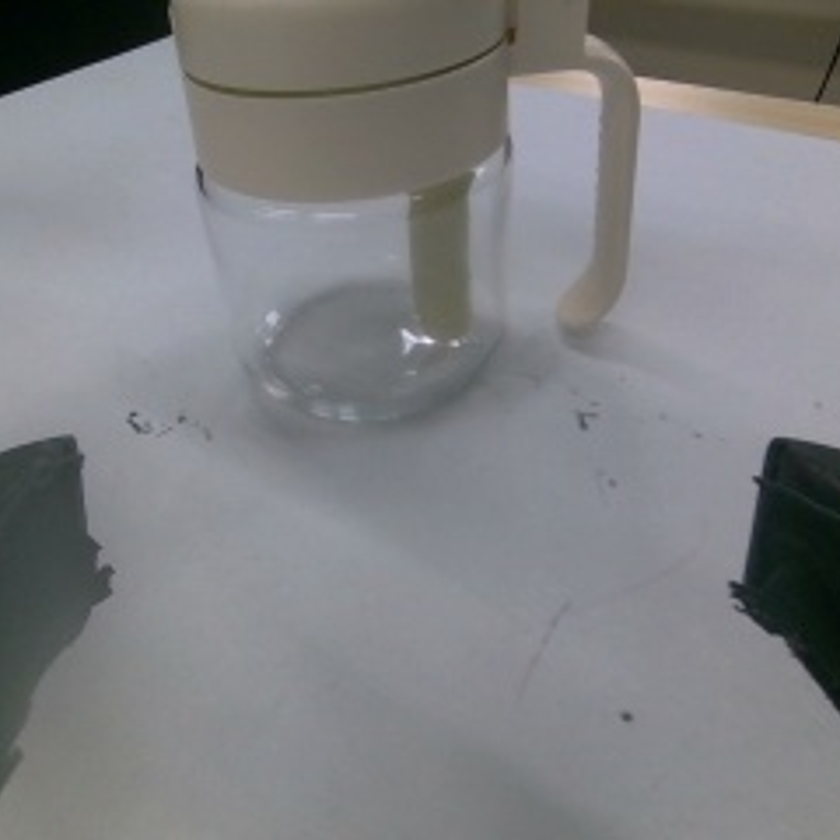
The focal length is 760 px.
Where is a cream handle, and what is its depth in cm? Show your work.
Position in the image: (607, 187)
Opposite edges: (589, 331), (613, 49)
Size in pixels = sqrt((613 - 589)**2 + (331 - 49)**2) = 283 px
Real size ~ 8.2 cm
Depth = focal length * real size / size in pixels = 760 * 8.2 / 283 = 22.0 cm
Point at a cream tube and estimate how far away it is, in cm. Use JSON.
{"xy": [442, 253], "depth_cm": 18.8}
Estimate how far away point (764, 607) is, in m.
0.09
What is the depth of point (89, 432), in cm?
23.1
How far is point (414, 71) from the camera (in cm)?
15.6
